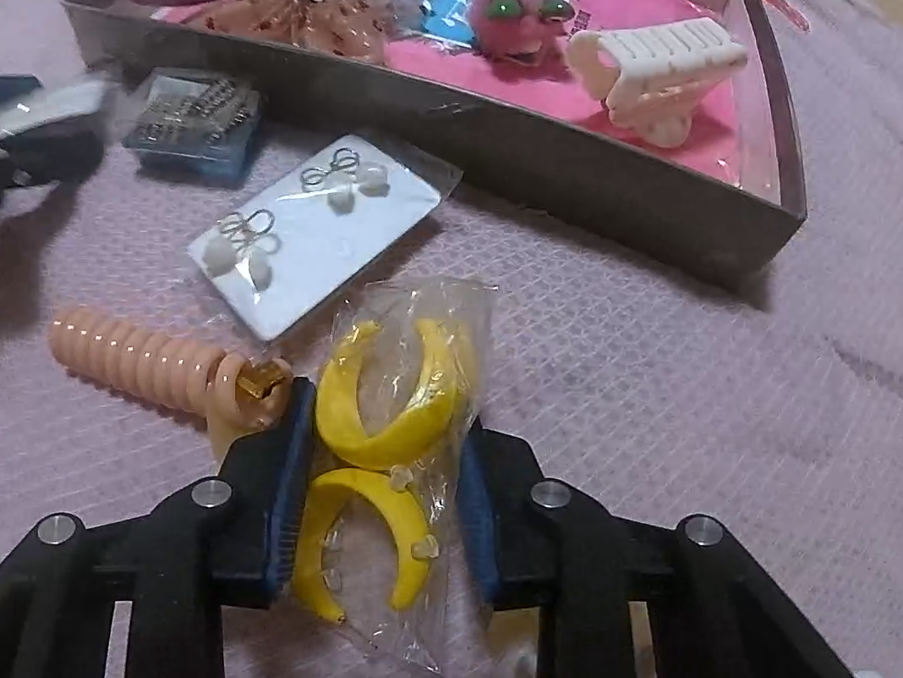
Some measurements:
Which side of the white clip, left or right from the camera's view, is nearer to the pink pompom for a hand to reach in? Left
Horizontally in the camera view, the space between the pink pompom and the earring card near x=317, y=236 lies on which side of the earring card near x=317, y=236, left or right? Right
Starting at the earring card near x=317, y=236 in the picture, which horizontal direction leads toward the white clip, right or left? Right
